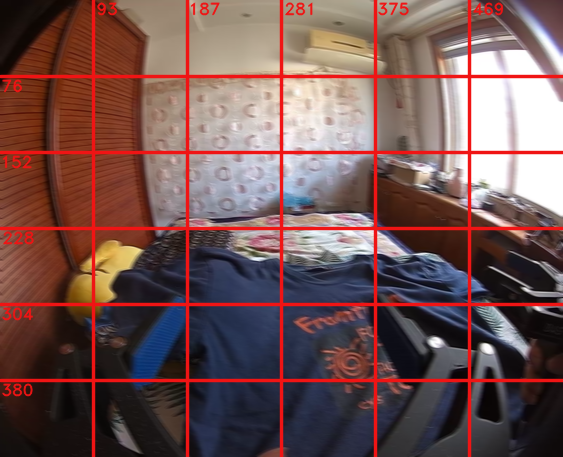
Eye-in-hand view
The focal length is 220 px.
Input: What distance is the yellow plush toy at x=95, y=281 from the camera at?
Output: About 0.47m
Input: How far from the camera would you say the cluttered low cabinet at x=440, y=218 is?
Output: About 1.27m
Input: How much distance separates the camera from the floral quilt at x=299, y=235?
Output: About 1.27m
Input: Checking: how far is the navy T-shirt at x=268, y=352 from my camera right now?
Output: About 0.27m
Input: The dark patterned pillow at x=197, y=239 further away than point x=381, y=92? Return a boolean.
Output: False
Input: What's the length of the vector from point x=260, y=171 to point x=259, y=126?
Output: About 0.45m
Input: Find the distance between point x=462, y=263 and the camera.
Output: About 1.06m
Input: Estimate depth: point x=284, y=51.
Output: About 1.59m
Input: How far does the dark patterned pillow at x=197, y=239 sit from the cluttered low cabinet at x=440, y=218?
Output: About 1.62m
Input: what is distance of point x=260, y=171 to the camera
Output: About 2.04m
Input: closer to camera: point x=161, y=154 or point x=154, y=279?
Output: Point x=154, y=279
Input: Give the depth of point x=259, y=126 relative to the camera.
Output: About 1.88m
